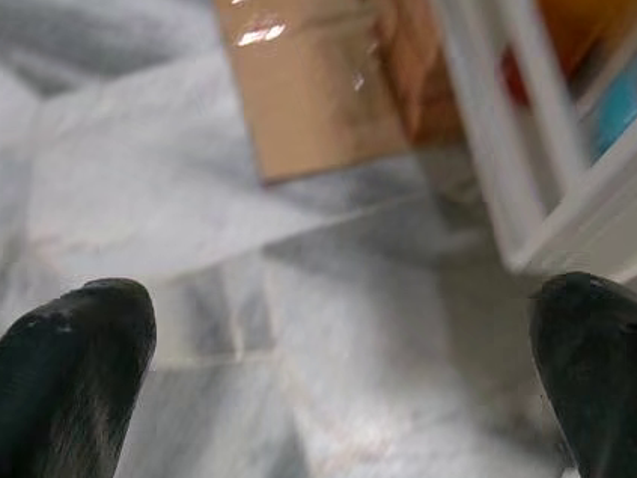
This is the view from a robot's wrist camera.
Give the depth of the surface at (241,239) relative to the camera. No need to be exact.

Around 78 cm.

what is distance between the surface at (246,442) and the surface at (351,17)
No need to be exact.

Around 62 cm.

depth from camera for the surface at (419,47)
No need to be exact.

Around 75 cm.

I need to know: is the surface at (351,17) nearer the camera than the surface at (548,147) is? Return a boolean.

False

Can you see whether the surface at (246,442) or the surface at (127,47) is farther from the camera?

The surface at (127,47).

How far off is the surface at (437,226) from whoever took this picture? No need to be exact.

Around 80 cm.

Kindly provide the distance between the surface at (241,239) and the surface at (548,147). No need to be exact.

Around 47 cm.

